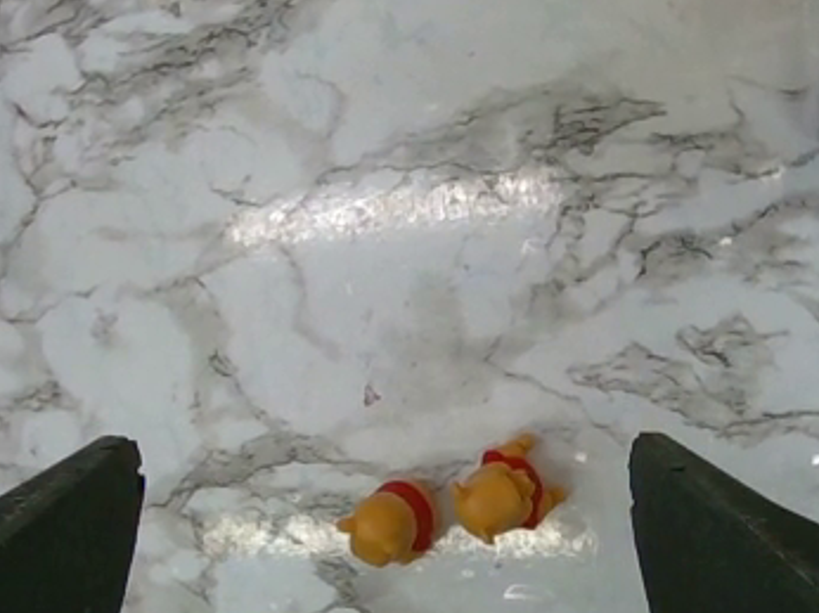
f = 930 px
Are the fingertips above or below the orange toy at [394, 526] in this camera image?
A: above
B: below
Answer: A
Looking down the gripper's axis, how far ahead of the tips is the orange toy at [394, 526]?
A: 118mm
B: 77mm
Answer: B
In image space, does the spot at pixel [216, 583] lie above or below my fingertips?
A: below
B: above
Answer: A
